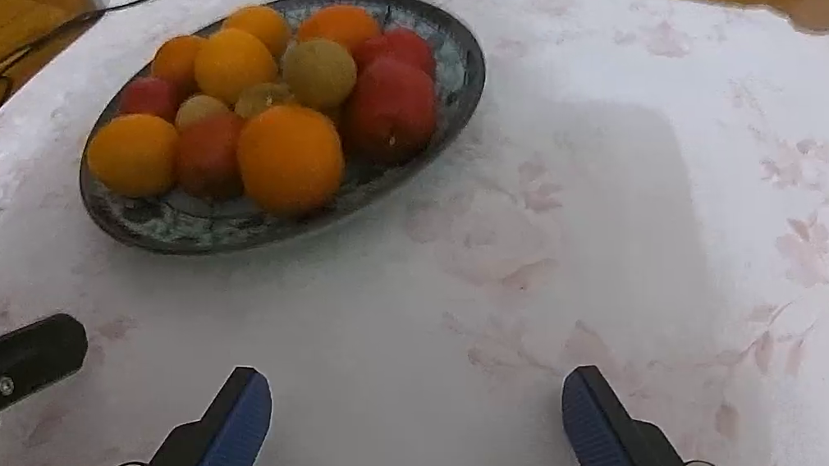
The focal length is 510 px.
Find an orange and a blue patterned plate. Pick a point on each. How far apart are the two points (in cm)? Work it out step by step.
Orange: pixel (292, 159), depth ≈ 14.0 cm
Blue patterned plate: pixel (173, 221), depth ≈ 16.6 cm
Offset across the image ≈ 5.4 cm
Depth offset = 16.6 − 14.0 = 2.6 cm
Straight-line distance = √(offset across the image² + depth offset²) = √(5.4² + 2.6²) = 6.0 cm
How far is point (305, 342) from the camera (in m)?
0.140
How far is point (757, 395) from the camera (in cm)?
11.1
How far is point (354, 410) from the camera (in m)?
0.127
